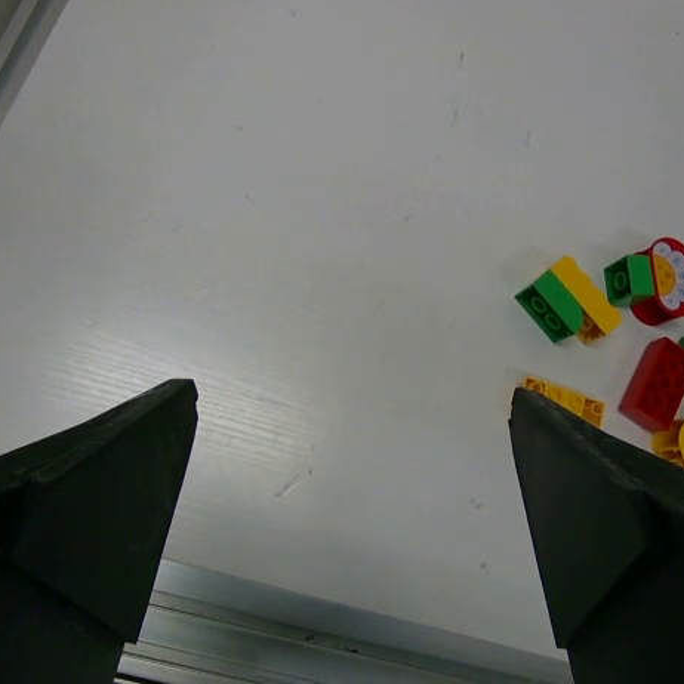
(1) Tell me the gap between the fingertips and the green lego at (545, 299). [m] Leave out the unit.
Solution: 0.29
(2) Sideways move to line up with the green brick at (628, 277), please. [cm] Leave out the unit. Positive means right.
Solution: 19
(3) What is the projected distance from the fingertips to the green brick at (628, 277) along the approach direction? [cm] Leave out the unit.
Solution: 23
